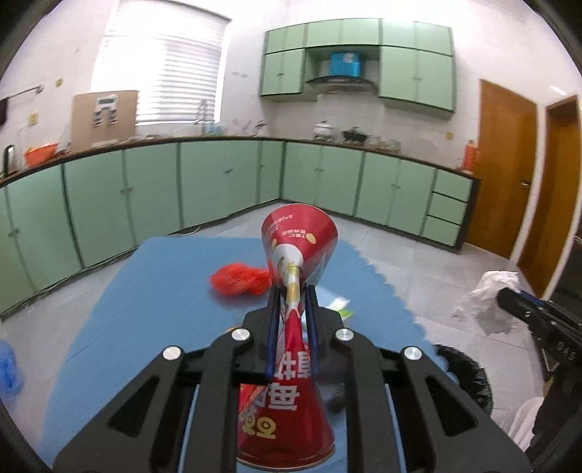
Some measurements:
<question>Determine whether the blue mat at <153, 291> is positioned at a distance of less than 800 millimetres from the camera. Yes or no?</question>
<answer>Yes</answer>
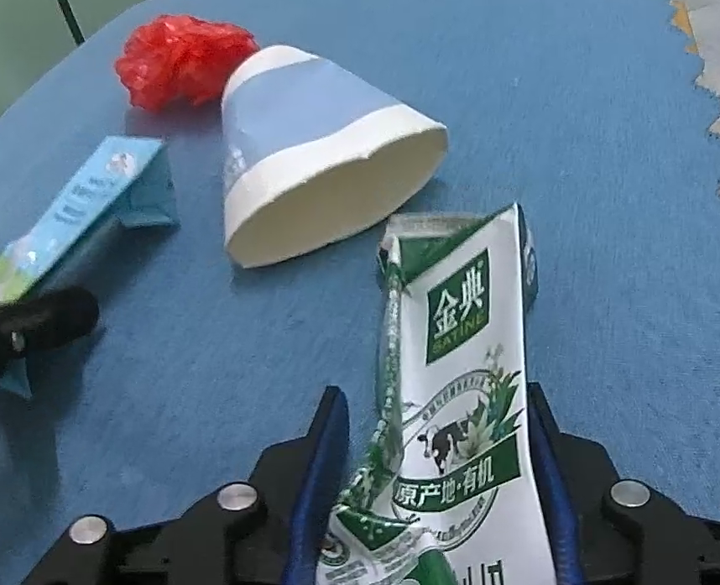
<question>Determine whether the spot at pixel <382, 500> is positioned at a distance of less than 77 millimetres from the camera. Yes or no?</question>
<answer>No</answer>
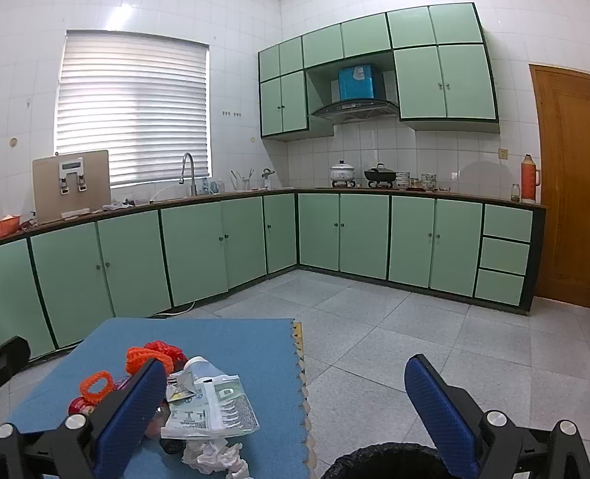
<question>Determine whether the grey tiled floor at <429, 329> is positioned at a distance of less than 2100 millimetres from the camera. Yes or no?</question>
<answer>Yes</answer>
